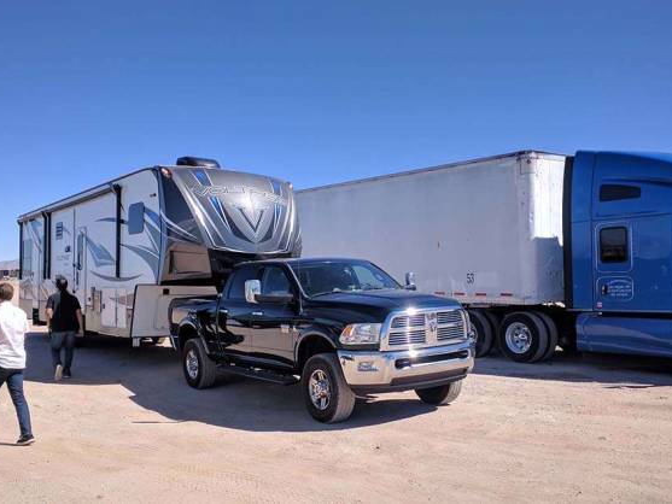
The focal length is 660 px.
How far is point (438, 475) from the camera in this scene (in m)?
5.51

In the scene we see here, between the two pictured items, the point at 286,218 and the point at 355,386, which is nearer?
the point at 355,386

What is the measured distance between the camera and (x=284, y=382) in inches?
316

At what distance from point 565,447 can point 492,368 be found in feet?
17.6

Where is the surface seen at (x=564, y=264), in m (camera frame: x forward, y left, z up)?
(11.90, -4.13, -0.23)

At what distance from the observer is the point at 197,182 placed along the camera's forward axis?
435 inches

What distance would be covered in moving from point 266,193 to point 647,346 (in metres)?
6.91

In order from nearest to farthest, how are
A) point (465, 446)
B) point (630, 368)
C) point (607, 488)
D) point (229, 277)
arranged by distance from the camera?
point (607, 488)
point (465, 446)
point (229, 277)
point (630, 368)

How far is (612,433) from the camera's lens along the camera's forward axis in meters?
6.82

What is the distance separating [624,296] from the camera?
35.6 ft

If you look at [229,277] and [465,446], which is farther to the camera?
[229,277]

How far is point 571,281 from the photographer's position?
11594 millimetres

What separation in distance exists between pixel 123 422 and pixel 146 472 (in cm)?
231

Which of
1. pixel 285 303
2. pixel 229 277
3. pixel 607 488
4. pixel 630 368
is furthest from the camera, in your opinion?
pixel 630 368

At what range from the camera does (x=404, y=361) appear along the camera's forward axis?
703cm

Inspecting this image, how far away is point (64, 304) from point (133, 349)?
13.6 feet

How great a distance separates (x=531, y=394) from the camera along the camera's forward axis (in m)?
8.99

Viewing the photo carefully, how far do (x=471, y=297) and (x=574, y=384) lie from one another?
10.9ft

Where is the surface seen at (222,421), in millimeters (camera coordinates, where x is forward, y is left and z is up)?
(7855, 1342, -2006)

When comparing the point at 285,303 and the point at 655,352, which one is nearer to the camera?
the point at 285,303

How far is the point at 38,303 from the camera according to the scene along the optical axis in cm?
1709

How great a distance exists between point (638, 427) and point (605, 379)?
3.35 m

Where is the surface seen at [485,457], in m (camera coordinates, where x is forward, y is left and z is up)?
(6.01, -1.37, -1.88)
